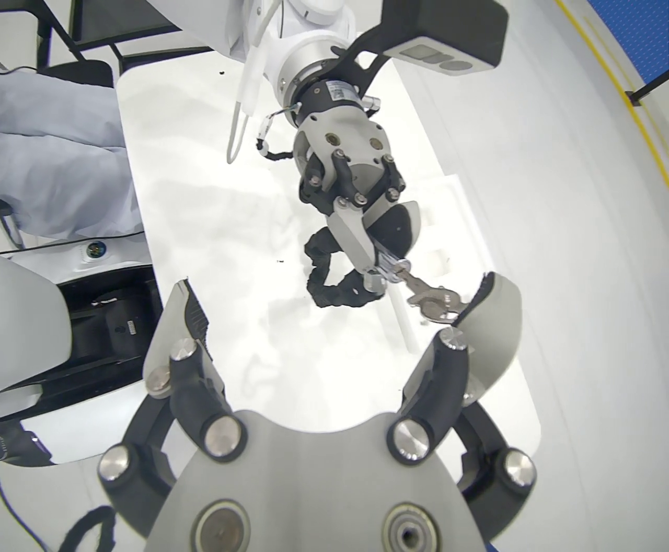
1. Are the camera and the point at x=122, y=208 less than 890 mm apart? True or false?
True.
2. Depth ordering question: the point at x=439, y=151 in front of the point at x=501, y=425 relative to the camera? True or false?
False.
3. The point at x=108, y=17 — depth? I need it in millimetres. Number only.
682
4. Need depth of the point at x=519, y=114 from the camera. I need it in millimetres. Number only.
1385
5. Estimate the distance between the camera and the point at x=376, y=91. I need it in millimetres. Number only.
538
